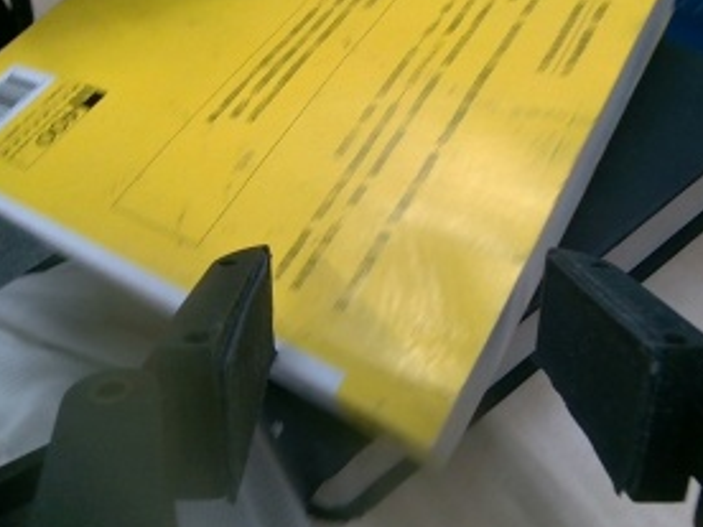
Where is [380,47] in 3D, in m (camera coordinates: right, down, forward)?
(0.008, -0.062, 0.158)

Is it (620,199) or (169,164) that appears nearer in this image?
(620,199)

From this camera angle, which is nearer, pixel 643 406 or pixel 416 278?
pixel 643 406

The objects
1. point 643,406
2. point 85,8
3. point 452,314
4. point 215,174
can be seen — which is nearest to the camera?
point 643,406

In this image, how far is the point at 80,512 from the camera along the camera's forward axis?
1.81 inches

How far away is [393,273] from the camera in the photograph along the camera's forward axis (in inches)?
4.70

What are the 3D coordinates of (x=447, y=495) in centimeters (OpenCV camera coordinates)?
(2.4, 5.7, 13.7)

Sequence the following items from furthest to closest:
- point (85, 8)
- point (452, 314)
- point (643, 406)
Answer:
1. point (85, 8)
2. point (452, 314)
3. point (643, 406)

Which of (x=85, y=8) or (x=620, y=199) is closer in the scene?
(x=620, y=199)

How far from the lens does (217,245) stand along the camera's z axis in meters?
0.13

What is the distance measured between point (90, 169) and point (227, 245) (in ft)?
0.18

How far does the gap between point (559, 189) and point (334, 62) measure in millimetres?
76

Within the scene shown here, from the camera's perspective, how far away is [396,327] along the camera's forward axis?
0.11m

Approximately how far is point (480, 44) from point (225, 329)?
11.5 cm

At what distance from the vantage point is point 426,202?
127mm

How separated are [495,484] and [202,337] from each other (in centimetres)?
9.7

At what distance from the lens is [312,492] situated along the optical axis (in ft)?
0.38

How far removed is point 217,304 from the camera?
0.08 meters

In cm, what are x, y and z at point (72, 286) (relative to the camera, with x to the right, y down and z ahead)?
(-10.3, 0.8, 20.4)

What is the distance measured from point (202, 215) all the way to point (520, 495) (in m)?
0.10

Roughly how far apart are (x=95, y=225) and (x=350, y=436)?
8.7 centimetres

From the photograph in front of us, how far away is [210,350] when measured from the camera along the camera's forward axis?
0.213 ft

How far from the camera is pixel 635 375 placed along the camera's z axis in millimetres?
67
